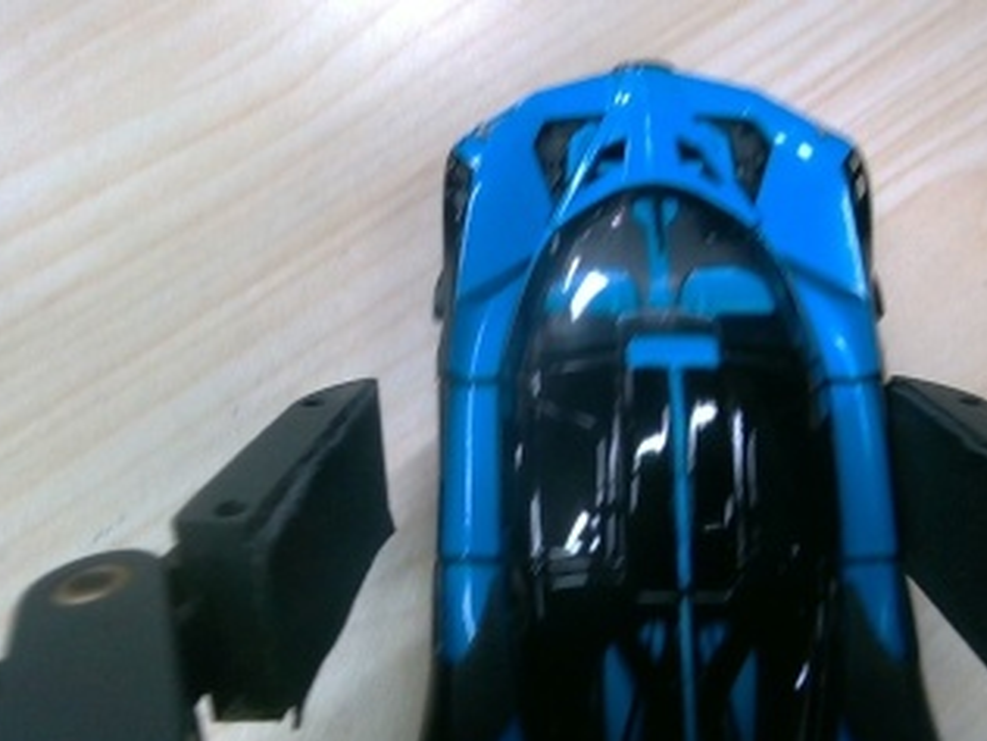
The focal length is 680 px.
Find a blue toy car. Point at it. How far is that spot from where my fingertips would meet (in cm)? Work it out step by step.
Where the fingertips would meet: pixel (620, 420), depth ≈ 11.4 cm
Blue toy car: pixel (669, 573), depth ≈ 7.6 cm
Ahead = object depth - fingertip depth = 7.6 - 11.4 = -3.8 cm
Right of the fingertips ≈ 0.2 cm
Down from the fingertips ≈ 1.5 cm
Distance = √(ahead² + right² + down²) = √((-3.8)² + 0.2² + 1.5²) = 4.1 cm
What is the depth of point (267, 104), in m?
0.142
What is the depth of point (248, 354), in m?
0.126
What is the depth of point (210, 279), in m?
0.131
